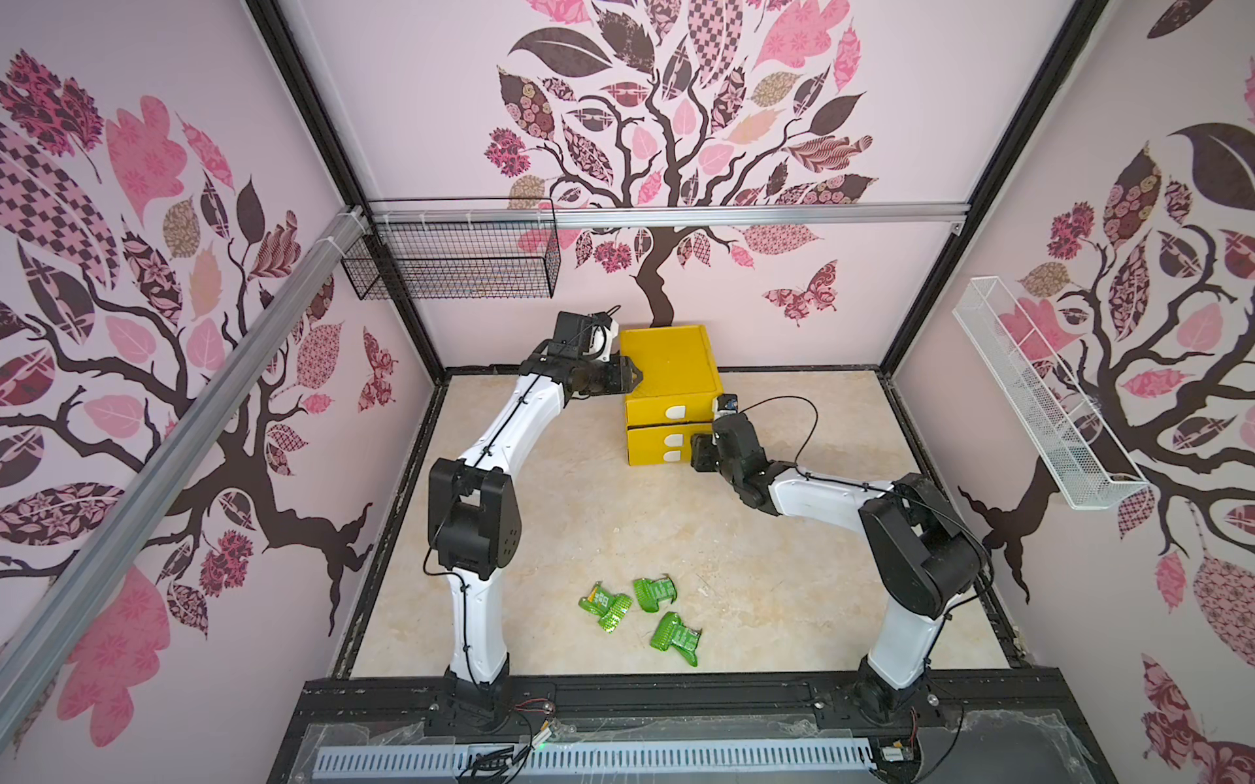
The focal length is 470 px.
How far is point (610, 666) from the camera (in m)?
0.80
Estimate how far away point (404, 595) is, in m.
0.88
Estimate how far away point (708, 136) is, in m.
0.86
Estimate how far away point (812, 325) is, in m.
1.18
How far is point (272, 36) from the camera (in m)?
0.70
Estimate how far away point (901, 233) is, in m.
1.00
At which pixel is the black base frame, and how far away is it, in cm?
(1009, 726), 73.3 cm
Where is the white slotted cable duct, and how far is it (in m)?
(470, 762), 0.731 m
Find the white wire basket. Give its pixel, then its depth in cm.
(1089, 464), 66.4 cm
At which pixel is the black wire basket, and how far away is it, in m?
(407, 250), 1.067 m
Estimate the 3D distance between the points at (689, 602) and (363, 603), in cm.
62.7
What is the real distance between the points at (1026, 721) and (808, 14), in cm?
114.6
